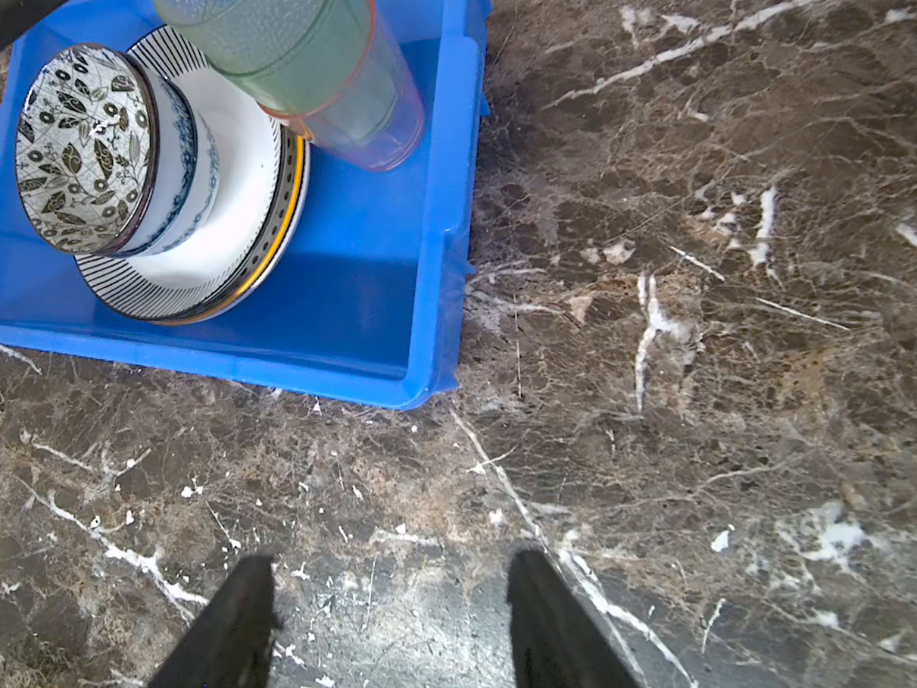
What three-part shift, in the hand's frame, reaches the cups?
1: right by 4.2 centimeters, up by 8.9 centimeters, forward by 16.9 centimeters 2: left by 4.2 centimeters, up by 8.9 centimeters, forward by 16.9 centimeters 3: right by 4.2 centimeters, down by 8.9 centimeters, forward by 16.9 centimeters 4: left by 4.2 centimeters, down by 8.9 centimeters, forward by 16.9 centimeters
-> 2
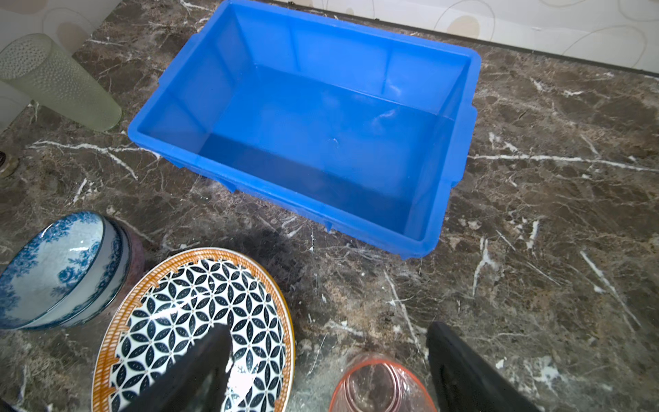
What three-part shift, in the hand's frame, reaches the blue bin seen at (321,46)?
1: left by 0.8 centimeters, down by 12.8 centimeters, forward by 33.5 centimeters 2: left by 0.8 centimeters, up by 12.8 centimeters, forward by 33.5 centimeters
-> 2
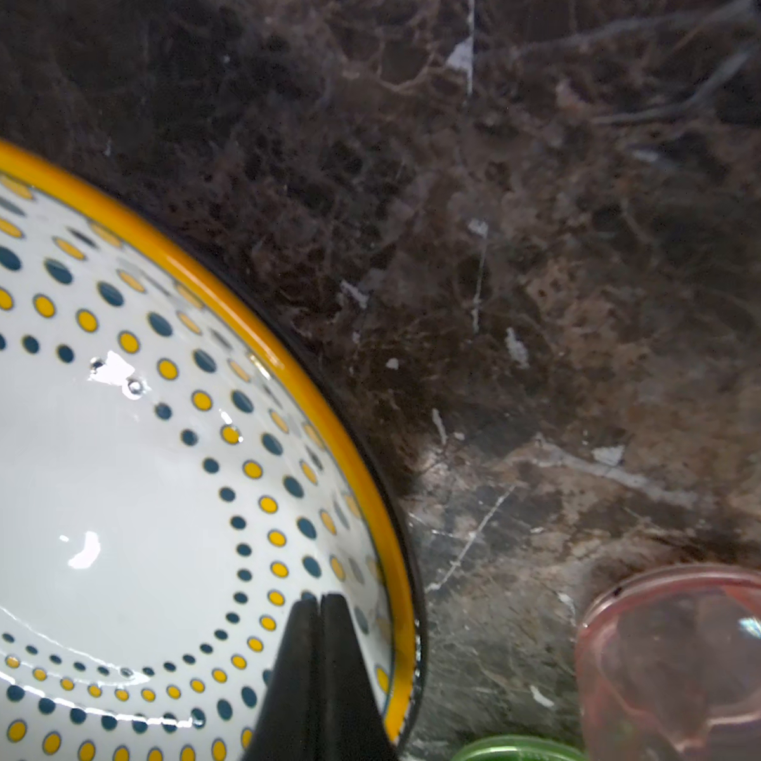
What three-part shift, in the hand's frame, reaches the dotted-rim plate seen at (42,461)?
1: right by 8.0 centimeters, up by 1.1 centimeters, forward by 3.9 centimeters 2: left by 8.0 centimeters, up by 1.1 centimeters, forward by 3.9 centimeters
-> 2
